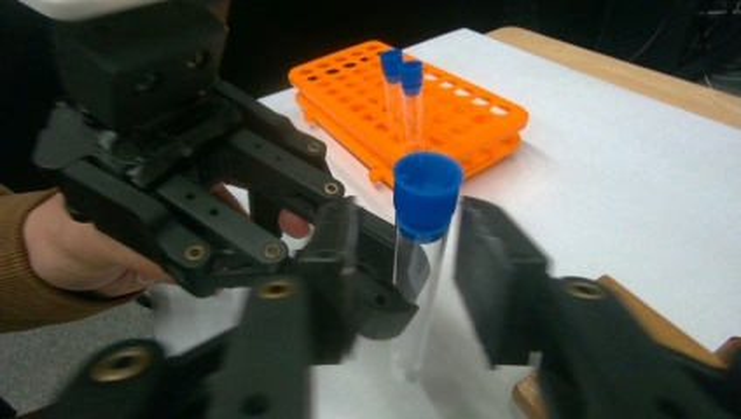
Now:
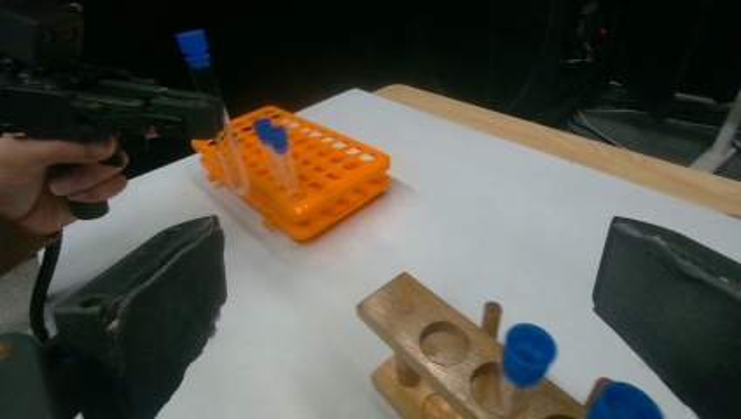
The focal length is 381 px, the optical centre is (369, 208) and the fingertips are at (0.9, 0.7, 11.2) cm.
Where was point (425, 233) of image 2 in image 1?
[566, 211]
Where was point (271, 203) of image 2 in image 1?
[380, 154]
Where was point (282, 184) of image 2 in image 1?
[398, 133]
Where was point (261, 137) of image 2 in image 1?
[386, 72]
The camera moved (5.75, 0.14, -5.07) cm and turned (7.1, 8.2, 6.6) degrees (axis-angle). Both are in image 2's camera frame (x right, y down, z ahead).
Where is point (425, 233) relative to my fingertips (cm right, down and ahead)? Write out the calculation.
Same point in image 1: (566, 211)
Lens distortion: small
With the camera's turn undone = (566, 211) rotated by (-7.1, -8.2, -6.6) degrees = (504, 238)
Parallax in x = 504 − 425 = 79 px
Pixels from centre = 504 − 369 = 135 px
Depth = (focal length × move right − pixels from centre × move ahead) ÷ parallax = (381 × 5.75 − 135 × (-5.07)) ÷ 79 = (2190.75 − (-684.45)) ÷ 79 = 2875.2 ÷ 79 = 36.4 cm
Right of the camera = (x − centre x) × depth ÷ focal length = (425 − 369) × 36.4 ÷ 381 = 5.4 cm
Down from the camera = (y − centre y) × depth ÷ focal length = (233 − 208) × 36.4 ÷ 381 = 2.4 cm
From the fingertips = (right, down, depth) − fingertips = (5.4, 2.4, 36.4) − (0.9, 0.7, 11.2) = (4.5, 1.7, 25.2) cm
Between the fingers? no
